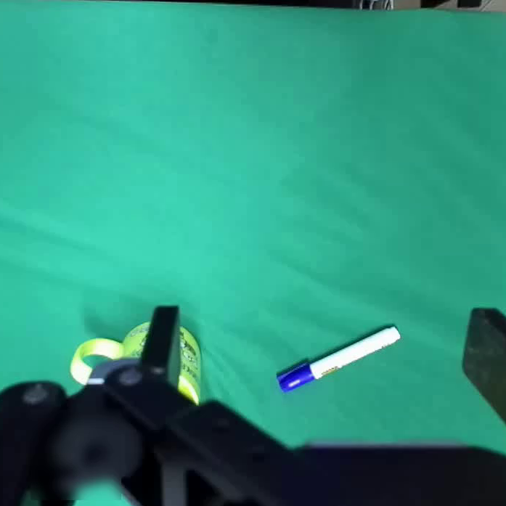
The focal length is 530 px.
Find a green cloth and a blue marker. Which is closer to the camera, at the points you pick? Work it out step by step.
Green cloth: at (51, 165), depth ≈ 49.3 cm
Blue marker: at (308, 371), depth ≈ 55.1 cm
Compare the depths: 49.3 < 55.1
Closer: green cloth
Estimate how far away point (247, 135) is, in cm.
48.7
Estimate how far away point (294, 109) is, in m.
0.48
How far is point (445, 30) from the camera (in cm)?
46.4
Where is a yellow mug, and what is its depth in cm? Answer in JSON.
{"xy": [96, 347], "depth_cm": 51.8}
